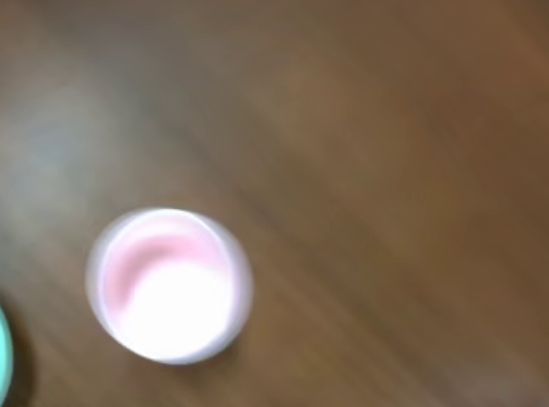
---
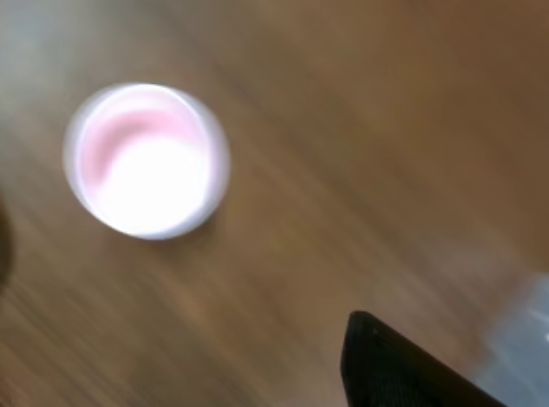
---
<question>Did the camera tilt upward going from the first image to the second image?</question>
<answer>no</answer>
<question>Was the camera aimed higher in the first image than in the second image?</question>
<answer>yes</answer>
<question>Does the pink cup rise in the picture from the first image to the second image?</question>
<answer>yes</answer>
